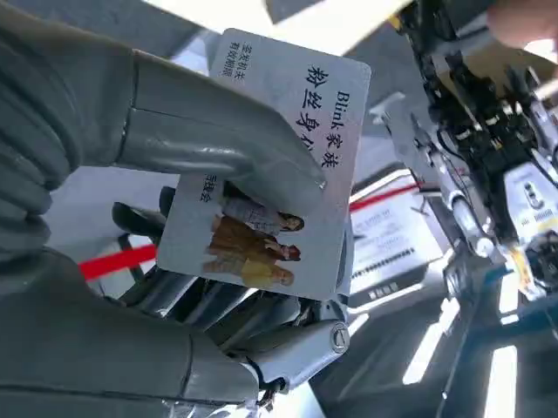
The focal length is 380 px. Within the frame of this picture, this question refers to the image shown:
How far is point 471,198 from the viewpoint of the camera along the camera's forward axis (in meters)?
1.94

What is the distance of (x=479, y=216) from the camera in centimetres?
191.7

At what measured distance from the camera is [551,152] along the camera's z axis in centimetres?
186.2

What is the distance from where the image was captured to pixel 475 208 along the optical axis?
1919 millimetres
